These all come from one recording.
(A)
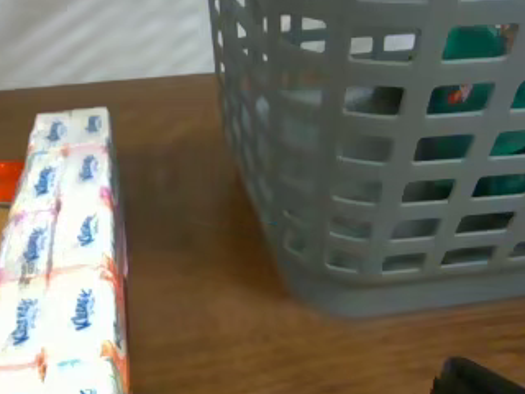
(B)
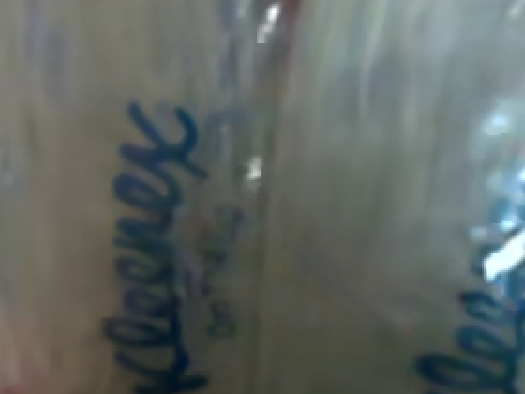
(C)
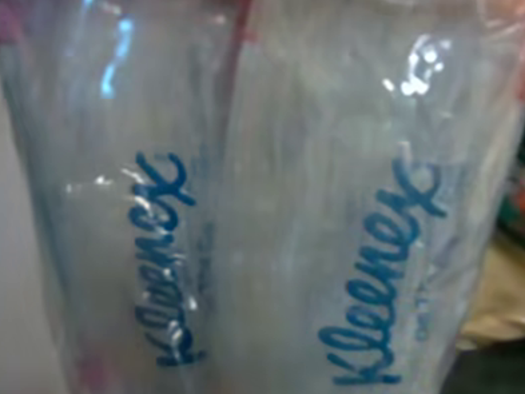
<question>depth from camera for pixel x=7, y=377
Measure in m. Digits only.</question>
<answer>0.410</answer>
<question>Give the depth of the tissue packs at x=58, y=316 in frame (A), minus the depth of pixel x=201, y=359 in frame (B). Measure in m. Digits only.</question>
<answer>0.137</answer>
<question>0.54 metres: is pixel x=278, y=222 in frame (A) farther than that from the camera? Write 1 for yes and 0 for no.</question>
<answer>0</answer>
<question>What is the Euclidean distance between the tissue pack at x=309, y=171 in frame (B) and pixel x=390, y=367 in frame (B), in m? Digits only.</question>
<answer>0.024</answer>
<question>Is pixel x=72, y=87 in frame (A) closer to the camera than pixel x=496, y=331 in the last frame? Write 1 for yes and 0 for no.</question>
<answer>0</answer>
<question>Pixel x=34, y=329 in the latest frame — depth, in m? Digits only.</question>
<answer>0.407</answer>
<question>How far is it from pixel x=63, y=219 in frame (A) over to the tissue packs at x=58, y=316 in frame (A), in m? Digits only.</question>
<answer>0.068</answer>
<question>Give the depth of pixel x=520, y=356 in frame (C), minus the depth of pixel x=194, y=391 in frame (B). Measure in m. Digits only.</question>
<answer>0.306</answer>
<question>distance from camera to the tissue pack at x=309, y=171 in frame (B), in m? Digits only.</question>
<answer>0.071</answer>
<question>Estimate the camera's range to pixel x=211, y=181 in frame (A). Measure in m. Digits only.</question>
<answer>0.423</answer>
